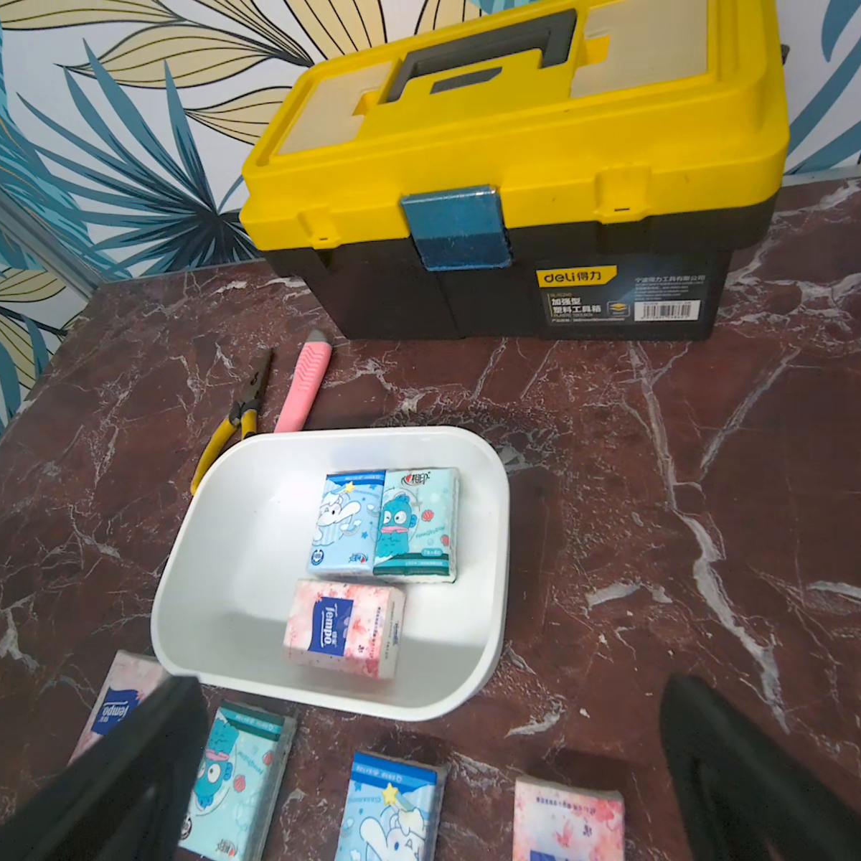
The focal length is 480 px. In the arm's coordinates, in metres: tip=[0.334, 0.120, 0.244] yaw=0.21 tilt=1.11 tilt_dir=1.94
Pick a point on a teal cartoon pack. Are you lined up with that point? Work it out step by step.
Teal cartoon pack: pixel (415, 548)
Going straight down, the gripper lands at: (555, 763)
Error right in the image: about -0.074 m
Error up in the image: about 0.114 m
Image right, in the arm's axes = (cos(yaw), sin(yaw)) = (cos(0.21), sin(0.21)) = (0.978, 0.208)
Image up, in the arm's axes = (-sin(yaw), cos(yaw)) = (-0.208, 0.978)
Move = error right * image right + error up * image up = -0.074 * (0.978, 0.208) + 0.114 * (-0.208, 0.978) = (-0.096, 0.096) m
New position = tip + move = (0.334, 0.120) + (-0.096, 0.096) = (0.238, 0.216) m
Distance to move = sqrt((-0.096)^2 + 0.096^2) = 0.136 m
Lined up (within 0.02 m)? 0.136 >= 0.02, so no
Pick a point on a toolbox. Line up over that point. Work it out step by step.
Toolbox: pixel (520, 171)
Going straight down, the gripper lands at: (555, 763)
Error right in the image: about 0.035 m (as if seen from straight overhead; perspective puts the point's pixel left of the landing spot)
Error up in the image: about 0.266 m
Image right, in the arm's axes = (cos(yaw), sin(yaw)) = (cos(0.21), sin(0.21)) = (0.978, 0.208)
Image up, in the arm's axes = (-sin(yaw), cos(yaw)) = (-0.208, 0.978)
Move = error right * image right + error up * image up = 0.035 * (0.978, 0.208) + 0.266 * (-0.208, 0.978) = (-0.021, 0.267) m
New position = tip + move = (0.334, 0.120) + (-0.021, 0.267) = (0.313, 0.387) m
Distance to move = sqrt((-0.021)^2 + 0.267^2) = 0.268 m
Lined up before the move (within 0.02 m)? 0.268 >= 0.02, so no
